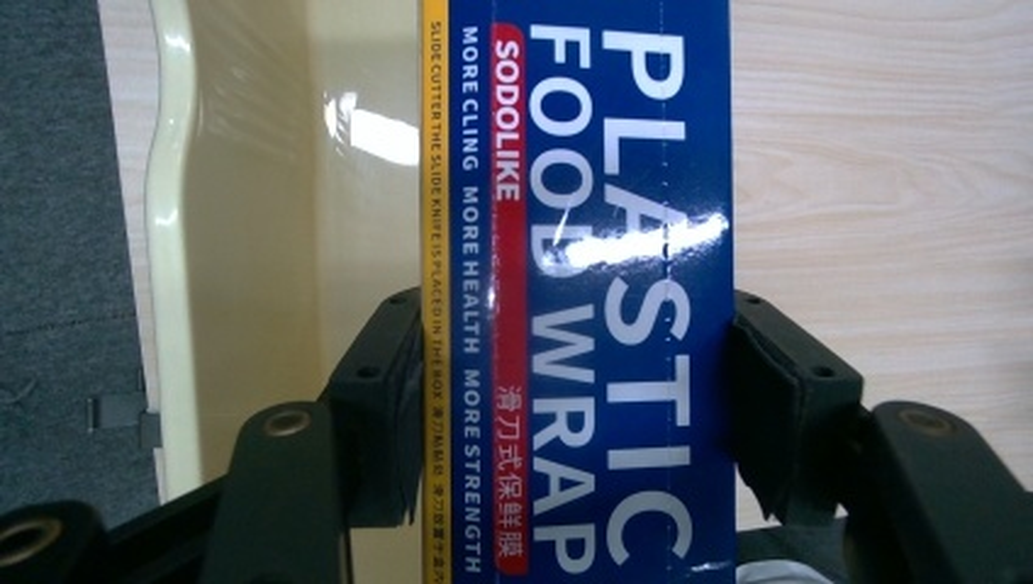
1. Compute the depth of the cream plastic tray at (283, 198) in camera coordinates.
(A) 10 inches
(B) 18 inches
(A) 10 inches
